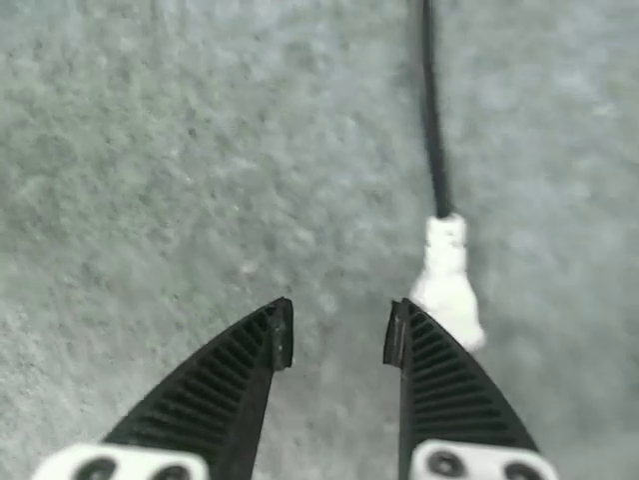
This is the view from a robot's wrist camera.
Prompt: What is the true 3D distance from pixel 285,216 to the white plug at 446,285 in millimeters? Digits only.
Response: 54

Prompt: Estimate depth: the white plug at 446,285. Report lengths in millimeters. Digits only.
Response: 135

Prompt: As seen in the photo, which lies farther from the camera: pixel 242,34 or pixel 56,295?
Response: pixel 56,295

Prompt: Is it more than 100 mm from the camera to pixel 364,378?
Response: Yes.

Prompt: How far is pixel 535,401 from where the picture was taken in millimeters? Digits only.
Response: 147

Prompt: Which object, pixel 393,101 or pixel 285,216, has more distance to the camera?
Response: pixel 285,216

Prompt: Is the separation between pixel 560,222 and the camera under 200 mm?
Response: Yes.

